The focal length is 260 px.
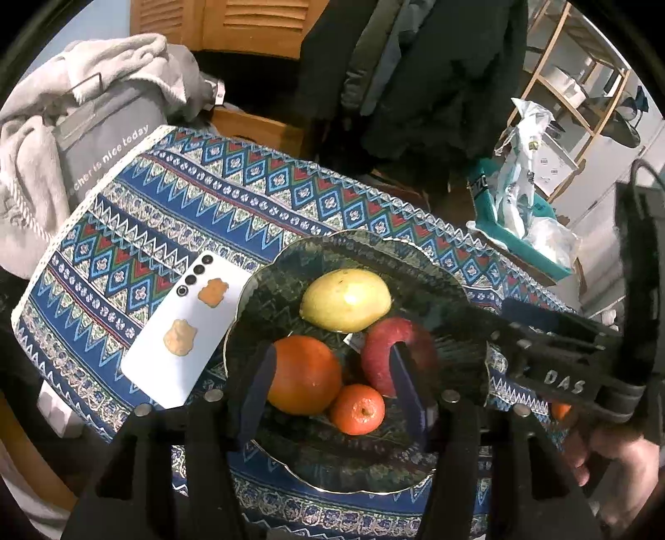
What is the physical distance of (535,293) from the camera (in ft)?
1.091

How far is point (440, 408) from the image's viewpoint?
0.071m

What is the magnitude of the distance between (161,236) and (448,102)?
0.604 meters

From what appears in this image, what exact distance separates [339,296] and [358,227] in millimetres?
128

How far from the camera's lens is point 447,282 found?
0.258 metres

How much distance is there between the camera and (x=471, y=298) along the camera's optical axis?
0.962 ft

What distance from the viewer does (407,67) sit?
316 mm

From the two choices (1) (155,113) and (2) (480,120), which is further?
(2) (480,120)

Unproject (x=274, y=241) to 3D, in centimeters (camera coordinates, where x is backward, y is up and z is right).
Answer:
(-28.5, 4.5, -6.4)

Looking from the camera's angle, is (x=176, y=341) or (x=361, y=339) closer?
(x=176, y=341)

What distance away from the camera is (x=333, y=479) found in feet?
0.558

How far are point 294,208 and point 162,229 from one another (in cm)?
16.6

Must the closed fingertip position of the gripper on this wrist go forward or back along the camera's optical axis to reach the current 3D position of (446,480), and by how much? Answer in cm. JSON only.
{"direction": "back", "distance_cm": 8.9}

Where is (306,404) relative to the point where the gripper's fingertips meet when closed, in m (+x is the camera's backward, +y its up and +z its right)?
(-0.041, -0.056, -0.018)

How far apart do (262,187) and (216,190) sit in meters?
0.060

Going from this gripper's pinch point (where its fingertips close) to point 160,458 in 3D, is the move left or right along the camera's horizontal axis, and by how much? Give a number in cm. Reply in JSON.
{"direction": "left", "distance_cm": 5.2}

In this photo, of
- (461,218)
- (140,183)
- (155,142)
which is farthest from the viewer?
(461,218)

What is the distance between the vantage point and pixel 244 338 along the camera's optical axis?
8.67 inches

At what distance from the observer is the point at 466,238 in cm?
33.9

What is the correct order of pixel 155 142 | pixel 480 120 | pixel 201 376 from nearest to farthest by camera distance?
pixel 201 376 < pixel 155 142 < pixel 480 120

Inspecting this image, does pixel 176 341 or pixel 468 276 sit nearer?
pixel 176 341

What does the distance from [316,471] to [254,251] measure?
23.1cm

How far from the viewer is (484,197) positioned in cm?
47.0

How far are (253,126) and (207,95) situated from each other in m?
0.183

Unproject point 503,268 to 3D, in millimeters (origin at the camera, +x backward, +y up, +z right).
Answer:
(-316, 17, 255)

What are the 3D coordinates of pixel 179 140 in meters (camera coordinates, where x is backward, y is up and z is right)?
(-0.291, 0.210, -0.227)

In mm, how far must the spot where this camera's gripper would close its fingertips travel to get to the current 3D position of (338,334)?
123
